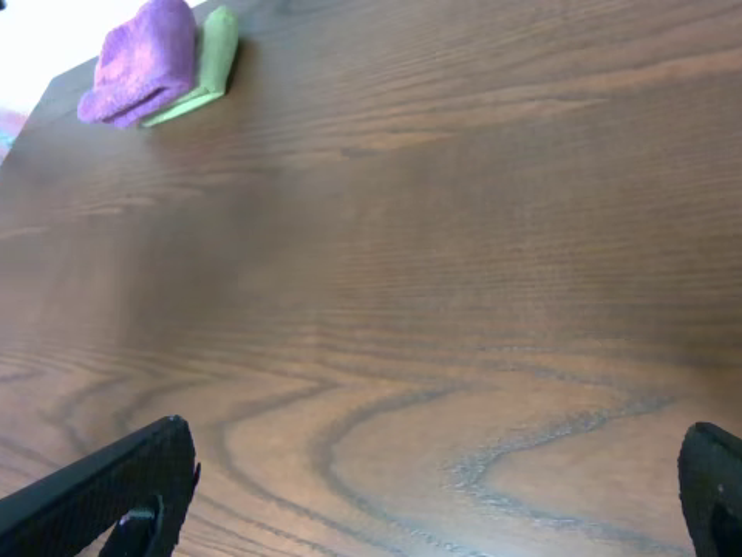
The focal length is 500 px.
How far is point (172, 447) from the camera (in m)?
0.089
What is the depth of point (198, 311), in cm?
40.8
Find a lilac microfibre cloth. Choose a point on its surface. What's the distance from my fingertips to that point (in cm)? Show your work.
Where the fingertips would meet: at (430, 460), depth ≈ 9.5 cm
Lilac microfibre cloth: at (146, 68), depth ≈ 53.3 cm
Forward = object depth − fingertip depth = 53.3 − 9.5 = 43.8 cm
Right of the fingertips ≈ -30.6 cm
Down from the fingertips ≈ -25.7 cm
Straight-line distance = √(forward² + right² + down²) = √(43.8² + (-30.6)² + (-25.7)²) = 59.3 cm
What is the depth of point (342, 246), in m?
0.360
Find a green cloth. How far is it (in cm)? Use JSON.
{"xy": [217, 41], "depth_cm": 54.3}
